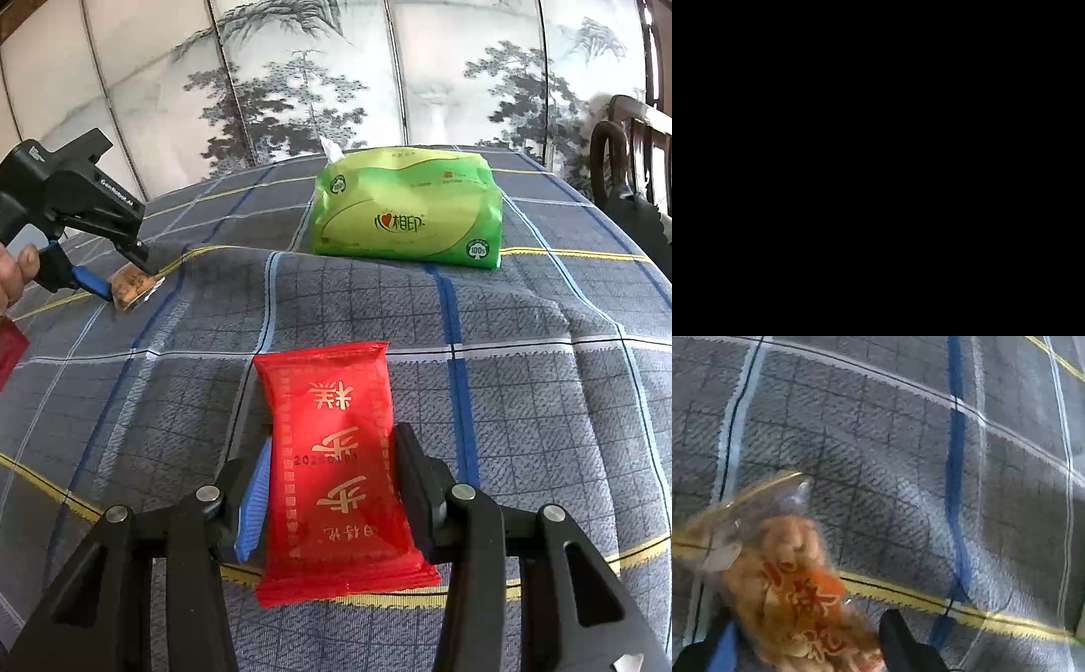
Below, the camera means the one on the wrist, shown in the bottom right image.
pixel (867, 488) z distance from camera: 0.135 m
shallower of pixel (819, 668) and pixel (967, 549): pixel (819, 668)
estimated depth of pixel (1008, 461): 0.176 m
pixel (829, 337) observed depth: 0.149 m
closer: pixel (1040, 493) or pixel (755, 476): pixel (755, 476)
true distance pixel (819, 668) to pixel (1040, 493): 0.160 m
